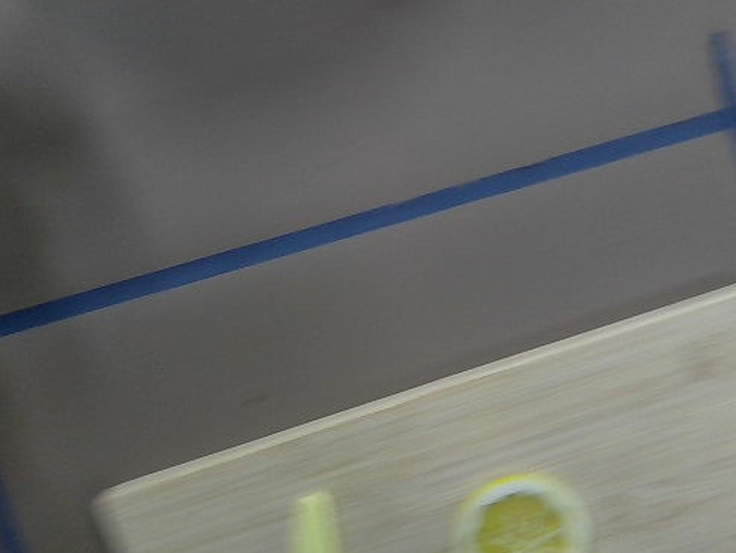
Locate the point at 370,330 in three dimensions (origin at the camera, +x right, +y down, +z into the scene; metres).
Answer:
(0.001, 0.026, 0.331)

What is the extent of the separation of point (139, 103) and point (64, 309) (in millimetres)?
103

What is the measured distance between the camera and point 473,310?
330 mm

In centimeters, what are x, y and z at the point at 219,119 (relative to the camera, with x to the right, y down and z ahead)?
(-6.9, -7.3, 32.8)

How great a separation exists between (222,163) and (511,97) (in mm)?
139

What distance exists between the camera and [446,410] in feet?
1.046

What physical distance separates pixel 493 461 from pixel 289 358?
107 mm

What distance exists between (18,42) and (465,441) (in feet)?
0.911

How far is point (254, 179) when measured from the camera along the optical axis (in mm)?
329

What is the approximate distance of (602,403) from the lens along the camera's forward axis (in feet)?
1.040

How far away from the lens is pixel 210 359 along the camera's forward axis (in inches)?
13.11

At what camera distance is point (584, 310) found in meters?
0.329

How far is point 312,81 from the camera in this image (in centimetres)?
32.7

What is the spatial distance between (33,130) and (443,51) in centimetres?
19.5

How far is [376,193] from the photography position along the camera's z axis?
0.329 metres

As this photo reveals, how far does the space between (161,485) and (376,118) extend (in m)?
0.197

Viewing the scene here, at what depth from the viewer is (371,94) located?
0.327 metres

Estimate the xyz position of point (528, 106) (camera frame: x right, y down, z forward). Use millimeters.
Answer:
(76, -80, 325)
